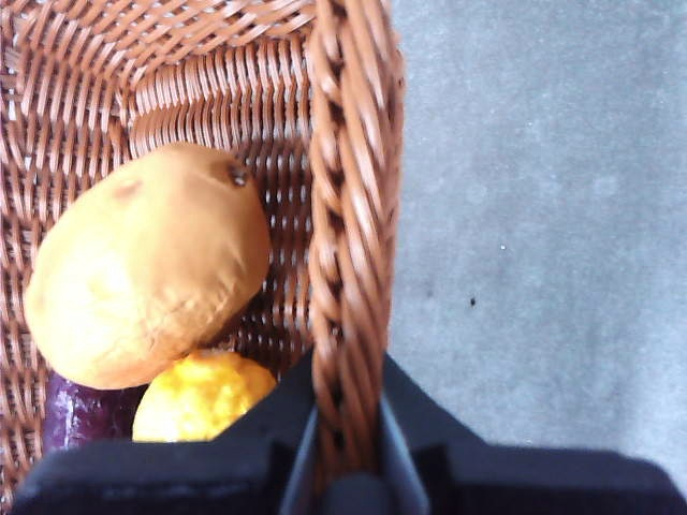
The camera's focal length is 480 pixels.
the potato near (156,256) span across: 7.8 cm.
closer to viewer the basket vs the potato near (156,256): The potato.
real distance the potato near (156,256) to the basket near (287,83): 8.5 cm.
